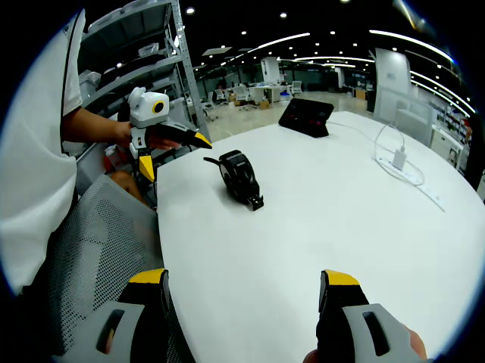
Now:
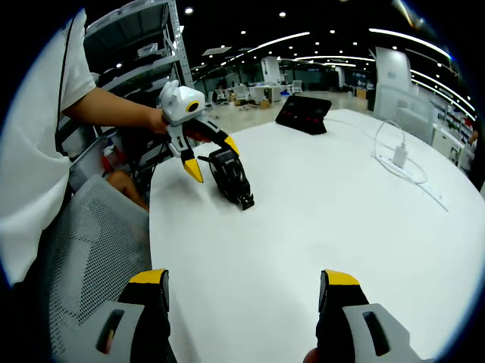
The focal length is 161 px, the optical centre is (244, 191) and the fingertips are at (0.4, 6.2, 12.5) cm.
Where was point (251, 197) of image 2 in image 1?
[260, 198]
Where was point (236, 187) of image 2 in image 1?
[247, 188]
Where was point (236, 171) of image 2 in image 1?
[248, 173]
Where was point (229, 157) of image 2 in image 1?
[241, 160]
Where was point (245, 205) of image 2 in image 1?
[256, 206]
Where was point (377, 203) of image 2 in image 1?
[378, 204]
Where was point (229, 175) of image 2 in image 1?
[241, 177]
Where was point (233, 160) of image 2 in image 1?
[244, 163]
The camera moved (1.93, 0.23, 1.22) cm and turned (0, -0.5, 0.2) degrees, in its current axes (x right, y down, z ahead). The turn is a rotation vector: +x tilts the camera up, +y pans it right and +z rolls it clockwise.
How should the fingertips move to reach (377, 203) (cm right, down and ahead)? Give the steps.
Same point in image 1: (378, 204)
Lens distortion: too large to triangulate
Estimated depth ≈ 22.2 cm
Right of the camera ≈ 24.8 cm
Down from the camera ≈ 2.2 cm
From the fingertips = (right, down, depth) − fingertips = (24.8, 2.2, 22.2) − (0.4, 6.2, 12.5) = (24.4, -4.0, 9.7) cm
Would closing now pinch that exact spot? no
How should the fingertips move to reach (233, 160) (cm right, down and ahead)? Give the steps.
Same point in image 1: (244, 163)
Lens distortion: small
Corrected for the turn = (244, 163) rotated by (0, 0.5, -0.2) degrees = (245, 163)
Shift in x = 245 − 233 = 12 px
Pixels from centre = 245 − 244 = 1 px
Depth = (focal length × move right − pixels from centre × move ahead) / shift = (161 × 1.93 − 1 × 1.22) / 12 = (310.73 − 1.22) / 12 = 309.51 / 12 = 25.8 cm
Right of the camera = (x − centre x) × depth / focal length = (233 − 244) × 25.8 / 161 = -1.8 cm
Down from the camera = (y − centre y) × depth / focal length = (160 − 191) × 25.8 / 161 = -5.0 cm
From the fingertips = (right, down, depth) − fingertips = (-1.8, -5.0, 25.8) − (0.4, 6.2, 12.5) = (-2.2, -11.2, 13.3) cm
Would closing now pinch that exact spot? no
